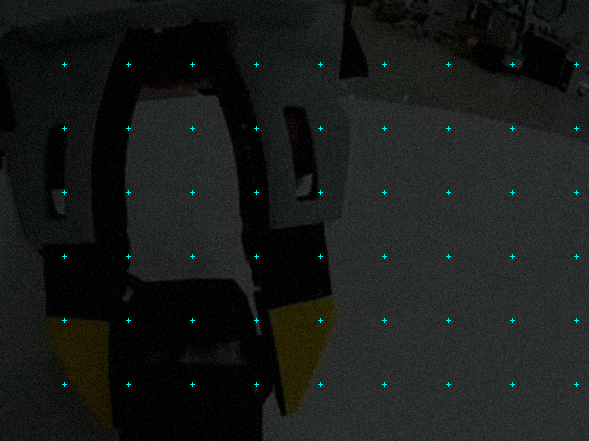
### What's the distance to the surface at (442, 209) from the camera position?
349 mm

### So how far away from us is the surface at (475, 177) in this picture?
407 mm

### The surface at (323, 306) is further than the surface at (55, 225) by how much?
22 mm

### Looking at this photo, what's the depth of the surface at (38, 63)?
101 mm

